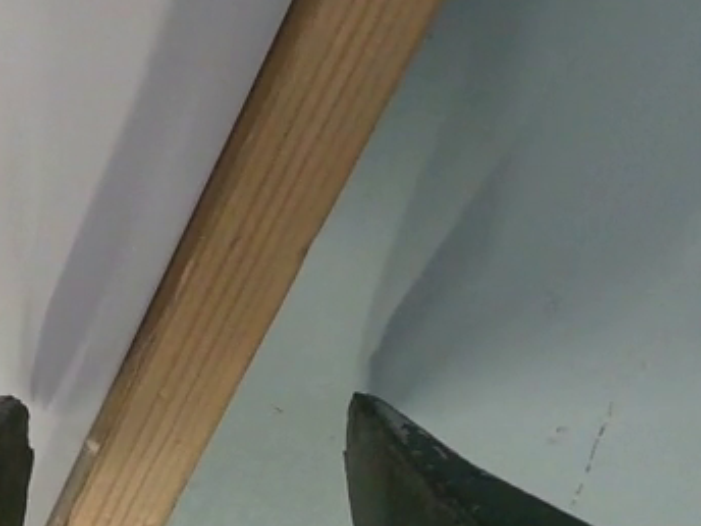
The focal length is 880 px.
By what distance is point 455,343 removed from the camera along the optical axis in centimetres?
15.0

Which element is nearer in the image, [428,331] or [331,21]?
[331,21]

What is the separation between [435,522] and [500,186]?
2.40 inches

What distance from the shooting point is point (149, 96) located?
13.9cm

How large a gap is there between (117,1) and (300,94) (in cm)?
3.6

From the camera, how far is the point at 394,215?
14.4cm

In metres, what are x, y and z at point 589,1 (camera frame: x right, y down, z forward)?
(0.033, -0.037, 0.137)

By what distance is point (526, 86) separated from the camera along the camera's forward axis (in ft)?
0.458

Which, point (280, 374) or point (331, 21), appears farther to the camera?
point (280, 374)

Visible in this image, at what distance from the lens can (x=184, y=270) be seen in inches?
5.24

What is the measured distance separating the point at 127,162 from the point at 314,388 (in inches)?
1.96

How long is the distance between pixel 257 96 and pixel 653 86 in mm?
58

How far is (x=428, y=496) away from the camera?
0.103 m

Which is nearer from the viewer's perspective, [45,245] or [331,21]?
[331,21]

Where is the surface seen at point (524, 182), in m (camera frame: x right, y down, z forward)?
(0.026, -0.012, 0.143)

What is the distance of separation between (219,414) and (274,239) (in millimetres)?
30

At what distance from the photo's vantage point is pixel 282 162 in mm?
127

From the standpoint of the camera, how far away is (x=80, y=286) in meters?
0.147

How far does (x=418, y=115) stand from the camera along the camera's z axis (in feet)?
0.461

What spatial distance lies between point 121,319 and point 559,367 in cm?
7.3

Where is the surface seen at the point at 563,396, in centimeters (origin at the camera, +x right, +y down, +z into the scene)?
(3.4, 2.2, 15.2)
